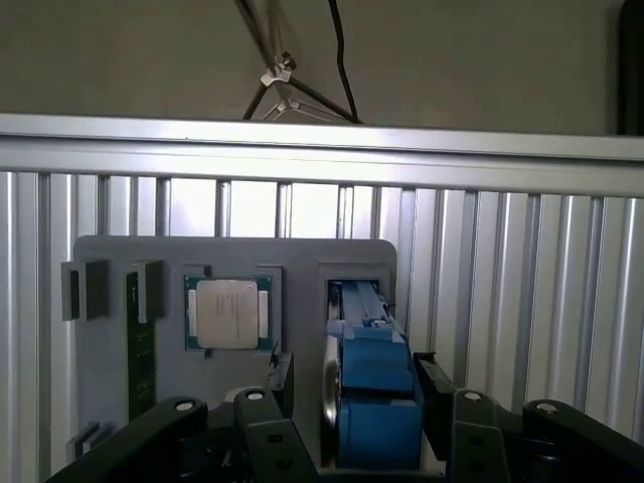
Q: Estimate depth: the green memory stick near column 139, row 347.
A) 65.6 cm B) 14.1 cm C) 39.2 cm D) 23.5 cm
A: D)
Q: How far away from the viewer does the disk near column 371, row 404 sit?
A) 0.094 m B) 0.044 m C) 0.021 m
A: A)
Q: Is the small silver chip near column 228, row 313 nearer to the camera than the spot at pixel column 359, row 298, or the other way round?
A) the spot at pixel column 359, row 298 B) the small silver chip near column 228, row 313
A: A)
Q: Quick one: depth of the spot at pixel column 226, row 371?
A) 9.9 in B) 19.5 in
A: A)
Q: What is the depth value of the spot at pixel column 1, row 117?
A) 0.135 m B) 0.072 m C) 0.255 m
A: C)
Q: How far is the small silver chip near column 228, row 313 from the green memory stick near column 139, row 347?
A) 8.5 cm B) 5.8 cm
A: B)
